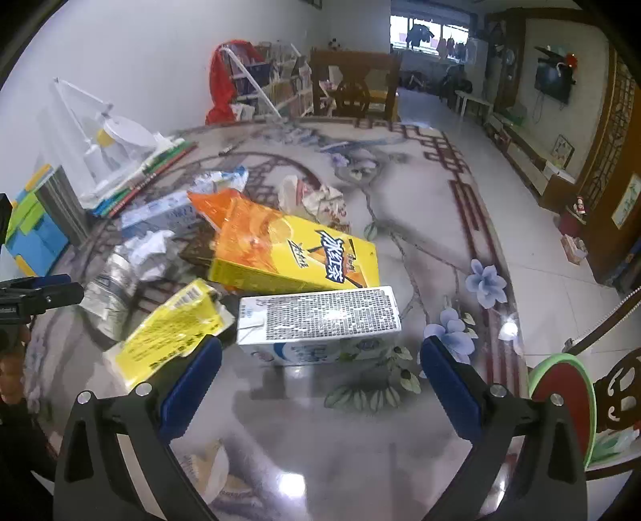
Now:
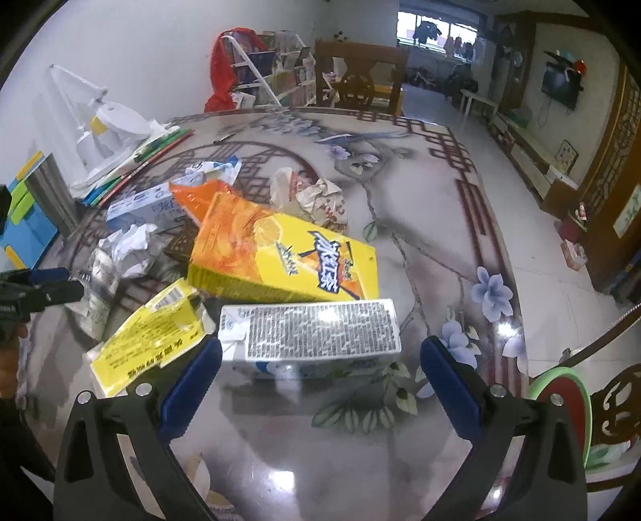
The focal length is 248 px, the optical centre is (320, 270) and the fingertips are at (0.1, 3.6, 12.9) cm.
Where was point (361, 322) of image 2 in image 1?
[364, 306]
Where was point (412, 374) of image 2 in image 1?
[413, 357]
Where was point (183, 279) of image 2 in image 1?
[201, 279]
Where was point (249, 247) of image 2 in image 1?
[265, 244]
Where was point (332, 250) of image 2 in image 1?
[337, 246]
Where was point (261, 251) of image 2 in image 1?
[276, 248]
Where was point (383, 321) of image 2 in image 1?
[384, 305]
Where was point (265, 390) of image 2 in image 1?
[281, 375]
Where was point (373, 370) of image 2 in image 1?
[378, 352]
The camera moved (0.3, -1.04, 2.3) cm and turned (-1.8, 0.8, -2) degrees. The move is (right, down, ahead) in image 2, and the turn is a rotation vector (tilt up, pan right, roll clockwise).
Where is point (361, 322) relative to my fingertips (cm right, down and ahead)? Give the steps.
Same point in image 1: (364, 306)
Lens distortion: small
With the camera's turn undone = (364, 306) rotated by (1.8, -0.8, 2) degrees = (359, 299)
Shift in y = 299 - 322 = -23 px
Pixels from centre = 299 - 270 = 29 px
Depth = (focal length × move down - pixels from centre × move ahead) / shift = (248 × (-1.04) - 29 × 2.3) / (-23) = (-257.92 - 66.7) / (-23) = -324.62 / (-23) = 14.1 cm
Right of the camera = (x - centre x) × depth / focal length = (361 - 320) × 14.1 / 248 = 2.3 cm
Down from the camera = (y - centre y) × depth / focal length = (322 - 270) × 14.1 / 248 = 3.0 cm
Offset = (right, down, depth) - fingertips = (2.3, 3.0, 14.1) - (0.1, 3.6, 12.9) = (2.2, -0.6, 1.2) cm
Is that point where the fingertips would close? maybe
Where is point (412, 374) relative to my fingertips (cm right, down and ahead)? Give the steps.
Same point in image 1: (413, 357)
Lens distortion: too large to triangulate
Depth by eye ≈ 17.2 cm
Right of the camera ≈ 7.2 cm
Down from the camera ≈ 8.2 cm
Offset = (right, down, depth) - fingertips = (7.2, 8.2, 17.2) - (0.1, 3.6, 12.9) = (7.1, 4.6, 4.3) cm
Is that point where the fingertips would close? no
